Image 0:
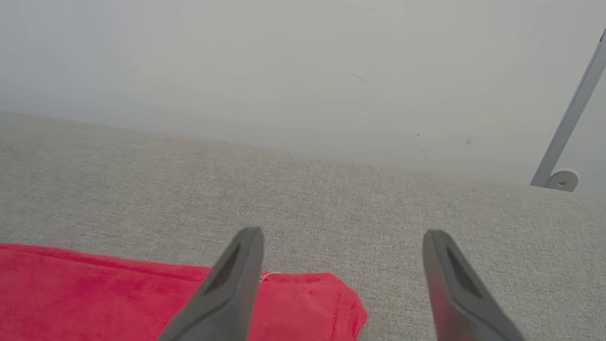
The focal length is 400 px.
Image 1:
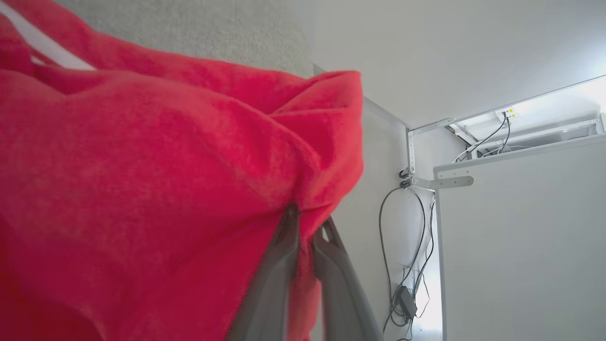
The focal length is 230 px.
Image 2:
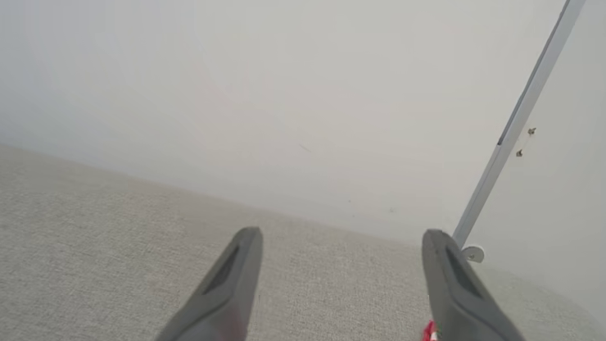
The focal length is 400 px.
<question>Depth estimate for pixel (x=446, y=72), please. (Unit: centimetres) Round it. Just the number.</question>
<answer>52</answer>
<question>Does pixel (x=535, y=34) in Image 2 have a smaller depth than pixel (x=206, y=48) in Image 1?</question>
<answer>Nope</answer>
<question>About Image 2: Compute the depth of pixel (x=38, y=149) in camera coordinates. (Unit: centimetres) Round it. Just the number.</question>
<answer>59</answer>
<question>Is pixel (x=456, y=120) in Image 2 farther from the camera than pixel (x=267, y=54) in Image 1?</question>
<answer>Yep</answer>
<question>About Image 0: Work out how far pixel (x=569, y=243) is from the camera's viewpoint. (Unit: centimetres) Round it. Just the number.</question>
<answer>28</answer>
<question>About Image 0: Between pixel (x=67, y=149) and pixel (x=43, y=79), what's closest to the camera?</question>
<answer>pixel (x=67, y=149)</answer>
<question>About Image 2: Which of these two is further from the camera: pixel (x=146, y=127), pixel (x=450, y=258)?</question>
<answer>pixel (x=146, y=127)</answer>
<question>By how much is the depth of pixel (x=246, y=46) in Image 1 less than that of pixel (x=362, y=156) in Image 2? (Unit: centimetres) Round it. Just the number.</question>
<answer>34</answer>
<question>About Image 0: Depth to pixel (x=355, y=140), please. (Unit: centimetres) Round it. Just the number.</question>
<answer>52</answer>
